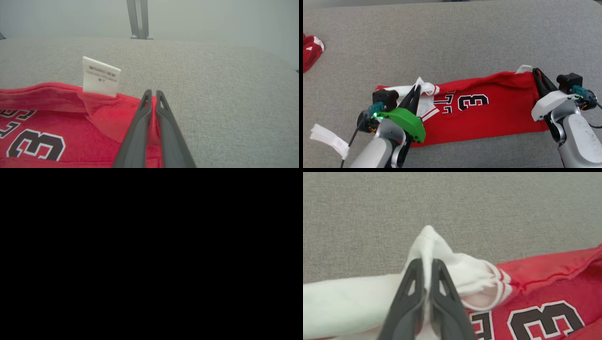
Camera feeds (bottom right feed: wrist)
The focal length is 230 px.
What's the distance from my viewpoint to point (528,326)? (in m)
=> That's 0.209 m.
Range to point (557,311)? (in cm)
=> I'd say 22.9 cm.
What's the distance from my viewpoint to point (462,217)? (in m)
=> Close to 0.261 m.
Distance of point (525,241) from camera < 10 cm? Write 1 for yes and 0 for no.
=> 0
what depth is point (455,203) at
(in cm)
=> The depth is 27.1 cm.
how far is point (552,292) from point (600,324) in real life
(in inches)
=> It's about 2.1 in.
